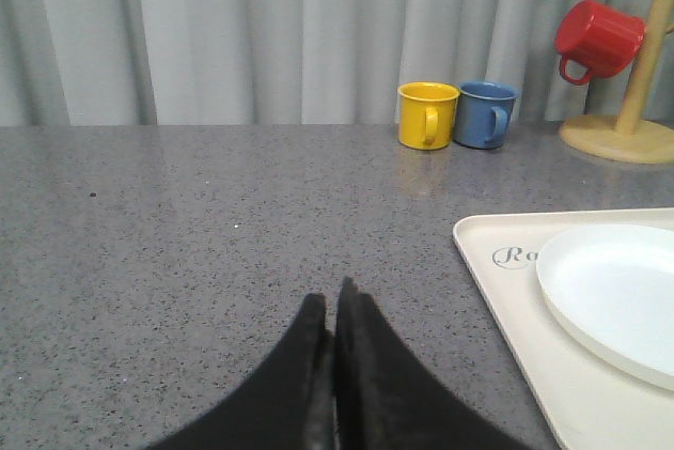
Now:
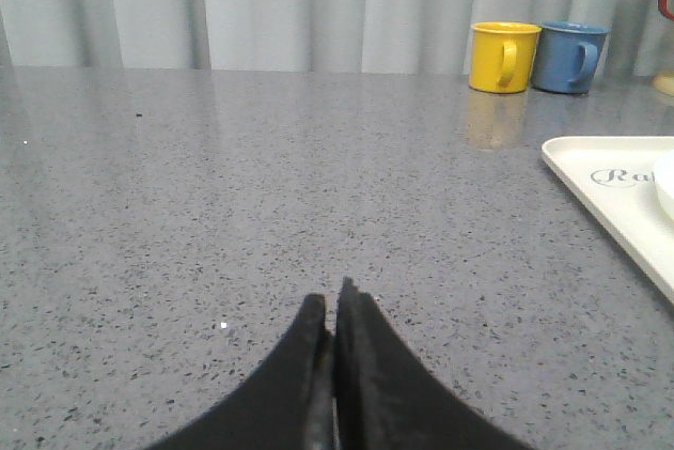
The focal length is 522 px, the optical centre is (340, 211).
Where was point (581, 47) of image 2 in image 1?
[493, 112]
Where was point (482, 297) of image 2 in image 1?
hidden
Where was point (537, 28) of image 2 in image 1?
[456, 92]
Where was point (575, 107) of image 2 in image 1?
[488, 167]
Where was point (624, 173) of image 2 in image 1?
[519, 252]
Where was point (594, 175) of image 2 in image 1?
[495, 256]
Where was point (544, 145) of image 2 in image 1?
[455, 227]
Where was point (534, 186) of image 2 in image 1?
[445, 271]
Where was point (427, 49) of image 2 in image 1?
[362, 100]
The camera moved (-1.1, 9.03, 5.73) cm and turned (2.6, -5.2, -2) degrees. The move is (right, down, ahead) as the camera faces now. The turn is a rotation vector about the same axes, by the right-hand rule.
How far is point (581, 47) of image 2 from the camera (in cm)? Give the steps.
Same point in image 1: (493, 112)
Lens distortion: small
Without the rotation = (493, 112) rotated by (-2.6, 5.2, 2) degrees = (548, 140)
Disparity in y = 140 − 47 = 93 px
Pixels from centre = 140 − 211 = -71 px
Depth = (focal length × move down − pixels from centre × move ahead) / disparity = (522 × 9.03 − (-71) × 5.73) / 93 = (4713.66 − (-406.83)) / 93 = 5120.49 / 93 = 55.1 cm
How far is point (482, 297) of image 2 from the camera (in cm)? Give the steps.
Same point in image 1: hidden, so can't triangulate
Estimated depth ≈ 25.0 cm
